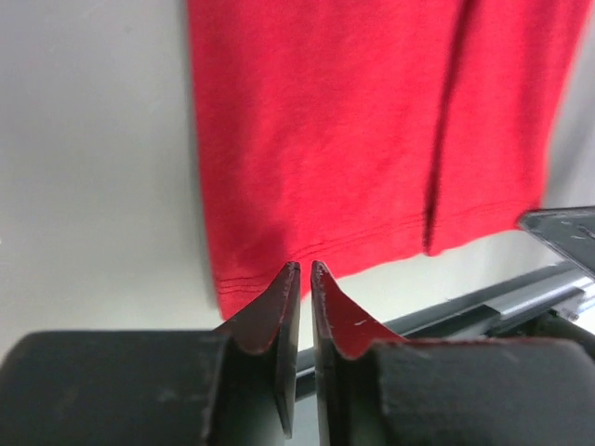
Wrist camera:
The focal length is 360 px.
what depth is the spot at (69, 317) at Approx. 13.6 centimetres.
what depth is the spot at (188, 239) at Approx. 14.9 centimetres.
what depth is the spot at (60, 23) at Approx. 10.2 centimetres.
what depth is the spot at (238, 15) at Approx. 12.2 centimetres.
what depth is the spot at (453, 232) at Approx. 23.0 centimetres.
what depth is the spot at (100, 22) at Approx. 10.6 centimetres.
